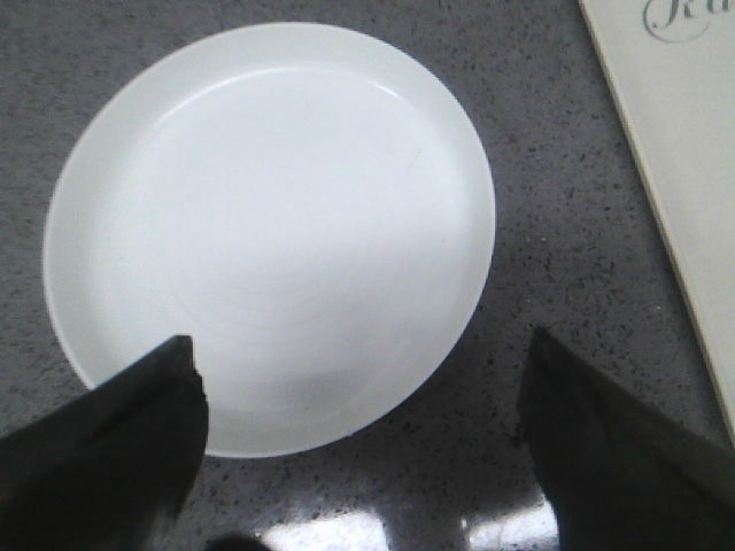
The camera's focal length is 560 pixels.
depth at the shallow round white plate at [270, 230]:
24.4cm.
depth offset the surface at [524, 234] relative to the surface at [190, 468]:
13.7cm.
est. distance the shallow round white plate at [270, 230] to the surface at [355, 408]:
8.4cm.
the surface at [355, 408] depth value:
21.0cm.
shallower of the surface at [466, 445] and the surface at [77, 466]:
The surface at [77, 466].
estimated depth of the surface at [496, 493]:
20.7cm.
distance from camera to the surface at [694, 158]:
23.4cm.
